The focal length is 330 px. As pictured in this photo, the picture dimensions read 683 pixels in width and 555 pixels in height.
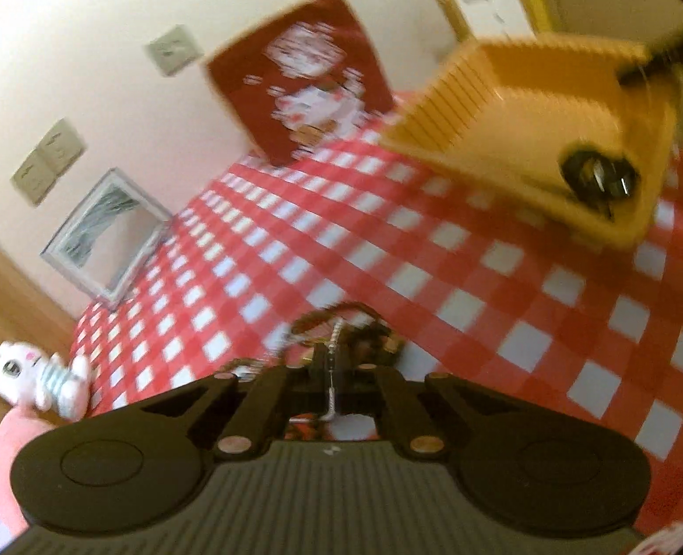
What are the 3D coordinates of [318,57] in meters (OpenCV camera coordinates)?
(-0.030, -0.315, 0.392)

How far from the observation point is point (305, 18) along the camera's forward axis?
13.57 inches

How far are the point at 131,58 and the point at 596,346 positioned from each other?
0.772 metres

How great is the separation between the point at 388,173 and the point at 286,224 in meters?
0.136

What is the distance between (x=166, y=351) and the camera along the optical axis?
0.338 meters

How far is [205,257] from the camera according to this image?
1.420 feet

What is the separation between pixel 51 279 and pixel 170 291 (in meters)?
0.393

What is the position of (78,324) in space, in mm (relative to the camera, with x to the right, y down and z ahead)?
(-564, 106, 529)

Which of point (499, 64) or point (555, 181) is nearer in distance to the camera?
point (555, 181)

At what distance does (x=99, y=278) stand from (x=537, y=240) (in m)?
0.602

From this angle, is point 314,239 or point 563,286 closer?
point 563,286

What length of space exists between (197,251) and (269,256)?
16.4 cm

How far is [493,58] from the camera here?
29.1cm

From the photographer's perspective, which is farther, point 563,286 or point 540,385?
point 563,286

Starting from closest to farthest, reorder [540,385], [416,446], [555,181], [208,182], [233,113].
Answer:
[416,446] → [540,385] → [555,181] → [233,113] → [208,182]

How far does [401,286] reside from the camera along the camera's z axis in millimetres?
256

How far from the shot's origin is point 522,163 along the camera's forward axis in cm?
26.2

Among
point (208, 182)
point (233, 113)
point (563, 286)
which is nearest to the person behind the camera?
point (563, 286)

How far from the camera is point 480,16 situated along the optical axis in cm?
57.4

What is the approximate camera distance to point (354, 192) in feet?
1.208

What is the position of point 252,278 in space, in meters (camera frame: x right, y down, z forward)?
(-0.097, 0.002, 0.350)

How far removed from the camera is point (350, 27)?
364mm

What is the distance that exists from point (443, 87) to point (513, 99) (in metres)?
0.088
